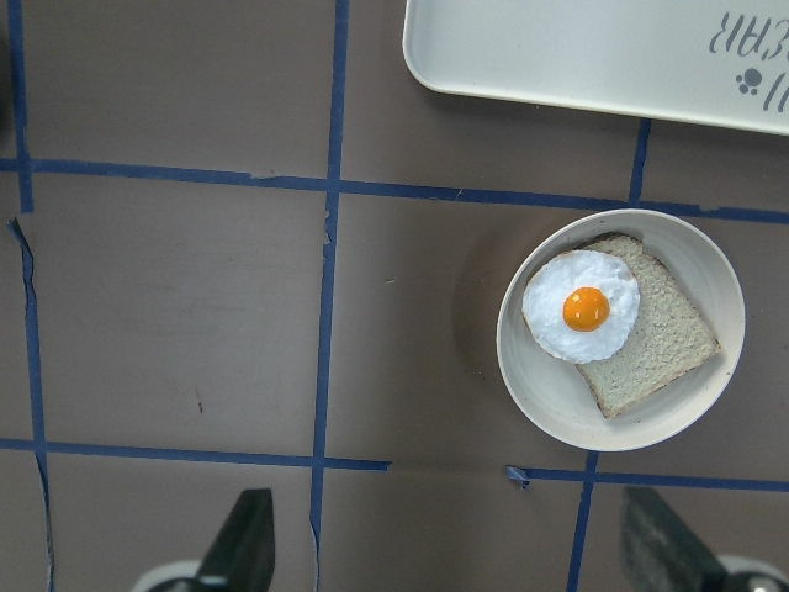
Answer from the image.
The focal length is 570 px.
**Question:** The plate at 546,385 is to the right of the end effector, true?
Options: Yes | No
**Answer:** Yes

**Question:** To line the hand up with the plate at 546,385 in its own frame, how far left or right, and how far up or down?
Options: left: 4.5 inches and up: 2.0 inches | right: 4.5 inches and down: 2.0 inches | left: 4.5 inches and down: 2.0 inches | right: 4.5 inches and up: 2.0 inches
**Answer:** right: 4.5 inches and down: 2.0 inches

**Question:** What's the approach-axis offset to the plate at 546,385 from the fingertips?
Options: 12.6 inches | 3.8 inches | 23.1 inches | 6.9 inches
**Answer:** 12.6 inches

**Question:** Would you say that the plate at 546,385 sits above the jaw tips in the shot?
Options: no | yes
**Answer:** yes

